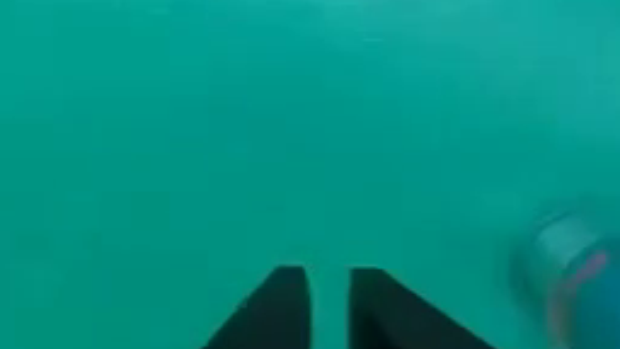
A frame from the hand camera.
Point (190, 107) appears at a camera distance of 33cm.
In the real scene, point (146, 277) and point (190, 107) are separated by 8cm, point to point.
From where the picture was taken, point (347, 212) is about 33cm away.
